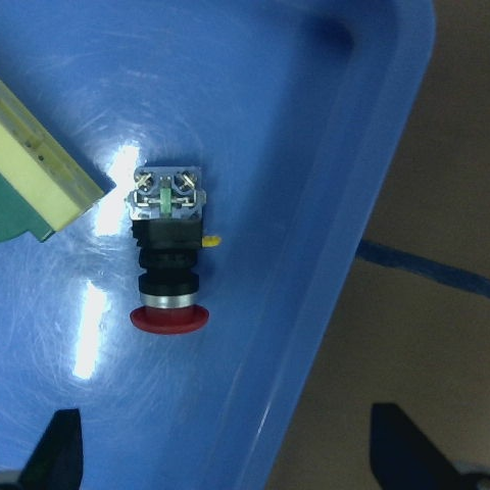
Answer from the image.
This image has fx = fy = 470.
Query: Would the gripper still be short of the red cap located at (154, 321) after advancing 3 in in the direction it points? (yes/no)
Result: no
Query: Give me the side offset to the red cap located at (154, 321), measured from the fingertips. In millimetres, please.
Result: left 27
